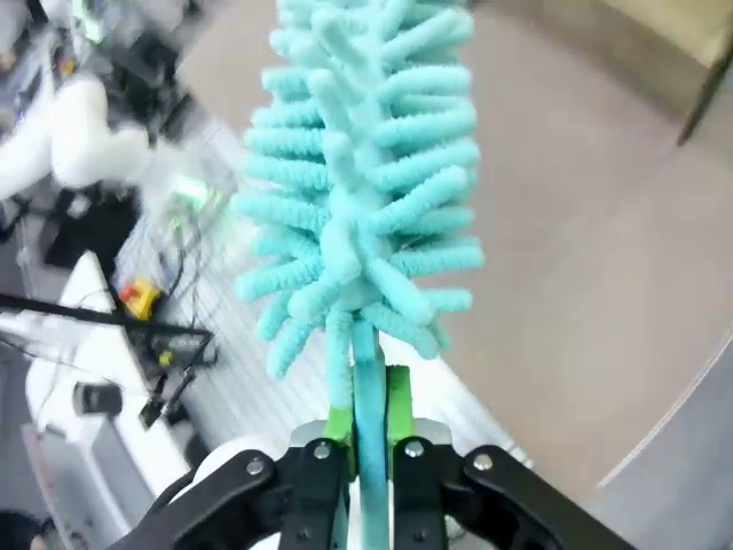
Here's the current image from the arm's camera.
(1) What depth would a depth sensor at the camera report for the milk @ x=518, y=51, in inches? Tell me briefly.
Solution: No milk in view, so I can't say.
